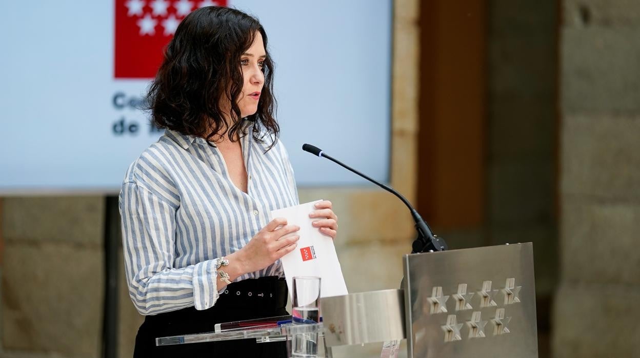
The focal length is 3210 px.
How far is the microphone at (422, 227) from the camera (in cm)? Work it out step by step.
Edge pixels: (313, 145), (427, 251)
Real span across the view ~ 32.0 cm
Span in pixels = sqrt((427 - 313)**2 + (251 - 145)**2) = 156 px
Depth = focal length * real span / span in pixels = 3210 * 32.0 / 156 = 658.5 cm
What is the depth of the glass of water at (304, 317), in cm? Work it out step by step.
Edge pixels: (307, 276), (305, 357)
Real span across the view ~ 16.6 cm
Span in pixels = sqrt((307 - 305)**2 + (357 - 276)**2) = 81 px
Depth = focal length * real span / span in pixels = 3210 * 16.6 / 81 = 657.9 cm
